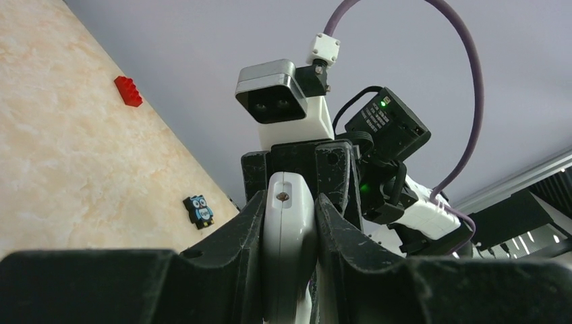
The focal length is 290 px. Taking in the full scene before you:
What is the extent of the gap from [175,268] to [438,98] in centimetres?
76.6

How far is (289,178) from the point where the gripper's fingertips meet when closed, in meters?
0.028

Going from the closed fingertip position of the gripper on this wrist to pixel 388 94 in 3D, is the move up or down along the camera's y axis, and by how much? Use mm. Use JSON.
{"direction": "up", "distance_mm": 78}

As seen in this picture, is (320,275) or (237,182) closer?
(320,275)

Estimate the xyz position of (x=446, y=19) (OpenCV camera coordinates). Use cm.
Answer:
(33.9, -31.0, 62.9)

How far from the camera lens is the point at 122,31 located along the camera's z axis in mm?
691

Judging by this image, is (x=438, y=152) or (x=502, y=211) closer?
(x=438, y=152)

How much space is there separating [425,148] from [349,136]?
0.550 m

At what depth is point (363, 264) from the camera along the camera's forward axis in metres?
0.068

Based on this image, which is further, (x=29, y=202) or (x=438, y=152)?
(x=438, y=152)

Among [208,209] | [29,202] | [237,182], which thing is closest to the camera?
[29,202]

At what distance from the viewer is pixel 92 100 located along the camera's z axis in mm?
537

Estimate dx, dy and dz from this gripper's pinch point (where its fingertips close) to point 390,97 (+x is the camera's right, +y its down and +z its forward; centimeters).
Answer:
(8.7, -7.5, 10.4)

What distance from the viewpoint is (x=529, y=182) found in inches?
28.74

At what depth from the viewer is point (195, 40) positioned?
683 millimetres

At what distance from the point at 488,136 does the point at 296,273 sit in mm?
789

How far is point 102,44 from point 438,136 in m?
0.857

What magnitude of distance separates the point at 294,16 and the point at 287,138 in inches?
20.72

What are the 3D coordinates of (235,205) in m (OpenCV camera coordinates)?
(-0.154, 0.122, 0.817)

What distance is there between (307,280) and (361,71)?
648 mm

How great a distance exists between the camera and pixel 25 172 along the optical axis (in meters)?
0.373

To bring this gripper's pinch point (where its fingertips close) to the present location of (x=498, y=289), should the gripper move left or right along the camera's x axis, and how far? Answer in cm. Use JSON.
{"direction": "right", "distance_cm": 2.3}

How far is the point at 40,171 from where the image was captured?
391mm

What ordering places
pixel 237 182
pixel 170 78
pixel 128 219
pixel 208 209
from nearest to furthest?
pixel 128 219, pixel 208 209, pixel 170 78, pixel 237 182

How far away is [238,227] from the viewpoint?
98mm

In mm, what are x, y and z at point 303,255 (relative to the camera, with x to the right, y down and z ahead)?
(4, 33, 102)

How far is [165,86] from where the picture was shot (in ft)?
2.388
